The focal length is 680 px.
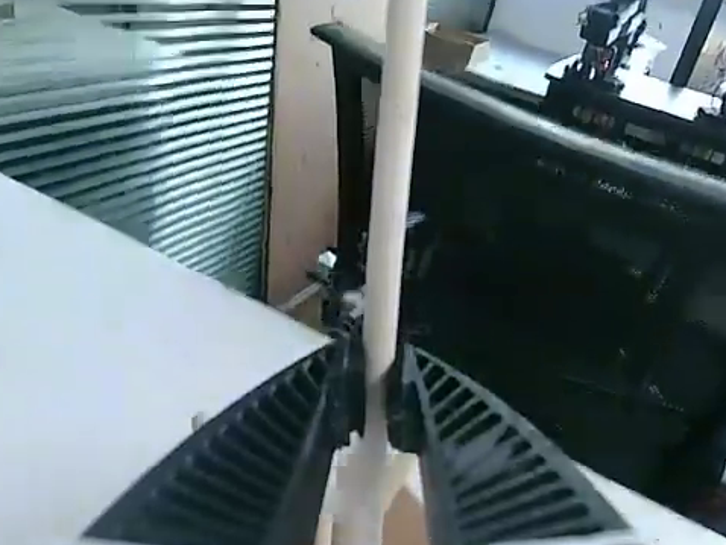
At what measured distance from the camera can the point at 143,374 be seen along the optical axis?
1.424ft

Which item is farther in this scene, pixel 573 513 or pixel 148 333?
pixel 148 333

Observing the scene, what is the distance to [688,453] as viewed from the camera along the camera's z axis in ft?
2.11

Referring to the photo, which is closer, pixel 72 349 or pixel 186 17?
pixel 72 349

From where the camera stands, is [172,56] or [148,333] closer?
[148,333]

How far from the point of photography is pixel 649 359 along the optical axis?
603mm

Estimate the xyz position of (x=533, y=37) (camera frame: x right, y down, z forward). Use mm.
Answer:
(511, -705, 2001)

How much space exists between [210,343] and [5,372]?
0.12 m

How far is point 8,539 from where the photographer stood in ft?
1.08

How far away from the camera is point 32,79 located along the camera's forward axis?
91.2 cm

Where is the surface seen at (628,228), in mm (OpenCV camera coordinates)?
(201, -33, 507)

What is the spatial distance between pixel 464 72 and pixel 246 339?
1216 mm

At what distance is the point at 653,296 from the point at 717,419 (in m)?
0.15

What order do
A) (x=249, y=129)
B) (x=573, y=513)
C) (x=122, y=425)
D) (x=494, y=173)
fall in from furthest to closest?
(x=249, y=129)
(x=494, y=173)
(x=122, y=425)
(x=573, y=513)

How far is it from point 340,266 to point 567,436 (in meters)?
0.30

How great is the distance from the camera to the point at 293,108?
3.842 feet

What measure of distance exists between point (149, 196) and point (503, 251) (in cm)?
72.3

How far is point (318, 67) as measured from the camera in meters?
1.19

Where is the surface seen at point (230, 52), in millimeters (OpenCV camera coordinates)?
(-229, -382, 1192)

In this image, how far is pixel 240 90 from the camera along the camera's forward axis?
123.6 centimetres

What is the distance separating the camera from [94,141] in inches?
40.10

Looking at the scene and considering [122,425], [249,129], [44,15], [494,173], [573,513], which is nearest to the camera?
[573,513]

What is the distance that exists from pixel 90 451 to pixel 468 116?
34.0cm
